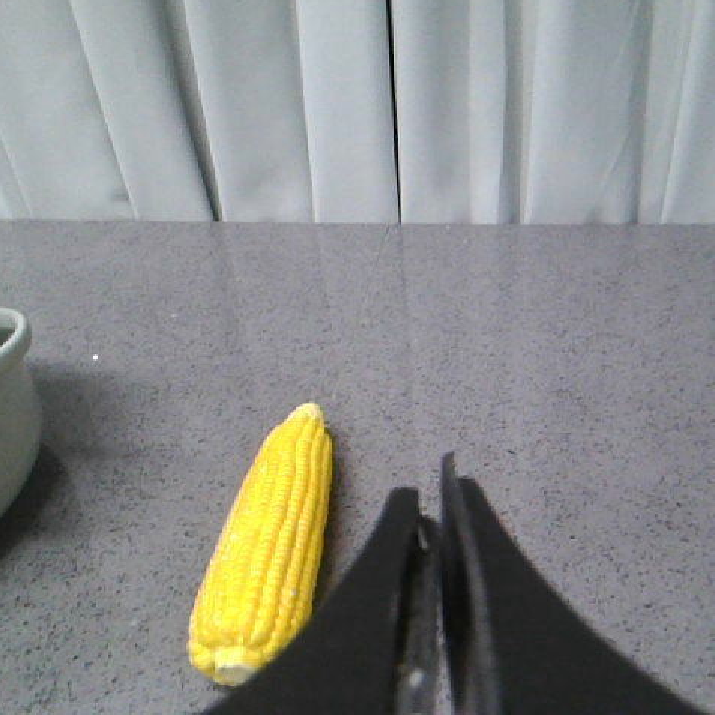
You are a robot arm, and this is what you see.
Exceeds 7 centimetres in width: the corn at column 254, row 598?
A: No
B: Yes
A: No

